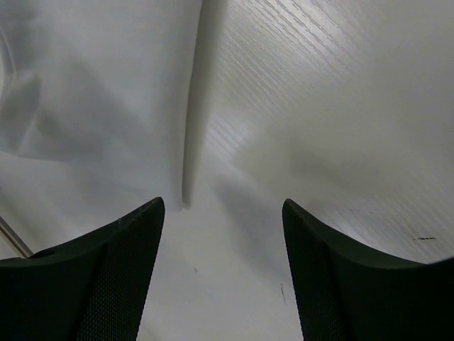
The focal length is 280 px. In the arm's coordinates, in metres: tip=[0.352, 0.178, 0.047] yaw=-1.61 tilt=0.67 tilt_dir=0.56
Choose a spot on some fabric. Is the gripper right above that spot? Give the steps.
Fabric: pixel (117, 78)
Going straight down, the gripper lands at: (246, 183)
Offset right in the picture ~ -0.076 m
Offset up in the picture ~ 0.063 m
Picture right, in the arm's axes = (cos(yaw), sin(yaw)) = (cos(-1.61), sin(-1.61)) = (-0.039, -0.999)
Picture up, in the arm's axes = (-sin(yaw), cos(yaw)) = (0.999, -0.039)
Move = offset right * picture right + offset up * picture up = -0.076 * (-0.039, -0.999) + 0.063 * (0.999, -0.039) = (0.066, 0.073) m
New position = tip + move = (0.352, 0.178) + (0.066, 0.073) = (0.418, 0.251) m
Distance to move = sqrt(0.066**2 + 0.073**2) = 0.098 m
Lined up (within 0.02 m)? 0.098 >= 0.02, so no
